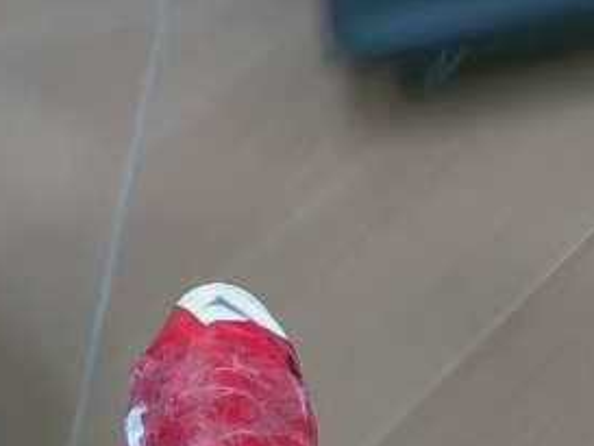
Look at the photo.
distance camera to the point at (536,403): 43 centimeters
distance camera to the point at (133,151): 65 centimeters
distance camera to the point at (194,38): 73 centimeters
distance camera to the point at (379,262): 52 centimeters
distance camera to the point at (11,190): 66 centimeters
distance camera to the point at (355,164): 58 centimeters
estimated depth of the point at (1,127): 72 centimeters
range the point at (11,190) to the point at (194,38): 20 centimeters
